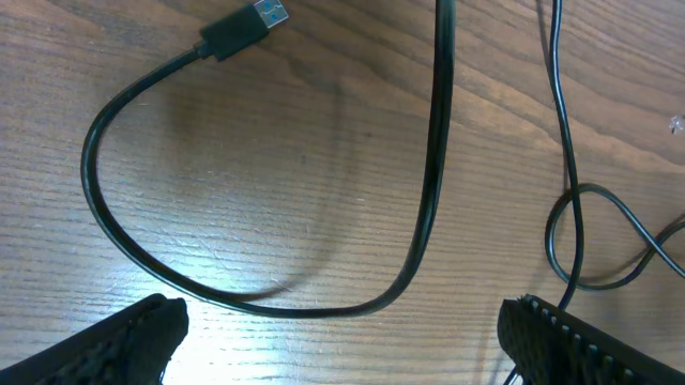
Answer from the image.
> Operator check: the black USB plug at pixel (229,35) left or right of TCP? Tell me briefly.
left
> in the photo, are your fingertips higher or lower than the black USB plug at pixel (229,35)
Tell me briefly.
In the photo, the fingertips appear lower than the black USB plug at pixel (229,35).
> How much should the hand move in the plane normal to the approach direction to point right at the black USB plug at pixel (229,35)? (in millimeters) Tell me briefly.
You'd move 52 millimetres to the left and 67 millimetres up.
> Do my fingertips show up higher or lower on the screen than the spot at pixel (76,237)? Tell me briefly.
The fingertips are lower in the image.
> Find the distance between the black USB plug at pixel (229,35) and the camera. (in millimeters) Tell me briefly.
Its depth is about 158 millimetres.
